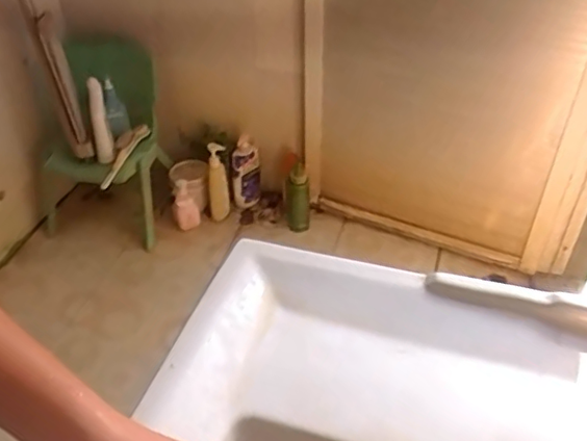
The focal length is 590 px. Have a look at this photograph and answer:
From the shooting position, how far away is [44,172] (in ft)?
5.687

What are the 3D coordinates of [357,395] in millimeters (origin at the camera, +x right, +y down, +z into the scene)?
(55, 150, 507)

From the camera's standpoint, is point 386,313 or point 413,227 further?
point 413,227

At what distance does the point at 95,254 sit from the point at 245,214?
1.516ft

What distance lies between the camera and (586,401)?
496 millimetres

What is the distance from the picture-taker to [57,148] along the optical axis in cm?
161.8

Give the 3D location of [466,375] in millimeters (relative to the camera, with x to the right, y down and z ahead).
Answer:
(151, 136, 516)

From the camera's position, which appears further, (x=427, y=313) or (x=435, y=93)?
(x=435, y=93)

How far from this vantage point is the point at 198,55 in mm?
1714

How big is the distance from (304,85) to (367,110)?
0.622 ft

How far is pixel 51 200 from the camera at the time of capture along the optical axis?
1774 millimetres

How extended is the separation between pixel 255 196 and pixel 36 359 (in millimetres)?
1517

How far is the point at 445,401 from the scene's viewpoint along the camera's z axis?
499 millimetres

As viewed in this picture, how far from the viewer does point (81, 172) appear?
159.7 centimetres

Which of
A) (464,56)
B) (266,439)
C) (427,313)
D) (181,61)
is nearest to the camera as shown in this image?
(266,439)

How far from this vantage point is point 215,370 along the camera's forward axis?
1.694 ft

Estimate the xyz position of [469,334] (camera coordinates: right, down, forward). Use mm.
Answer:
(160, 104, 537)

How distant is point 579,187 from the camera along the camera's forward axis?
140.6 cm

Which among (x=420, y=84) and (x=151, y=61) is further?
(x=151, y=61)

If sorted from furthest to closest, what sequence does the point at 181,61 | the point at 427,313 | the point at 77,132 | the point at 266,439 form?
the point at 181,61 > the point at 77,132 > the point at 427,313 > the point at 266,439

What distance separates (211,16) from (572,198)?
41.28 inches

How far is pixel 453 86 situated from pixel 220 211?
0.759m

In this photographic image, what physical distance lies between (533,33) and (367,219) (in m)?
0.700
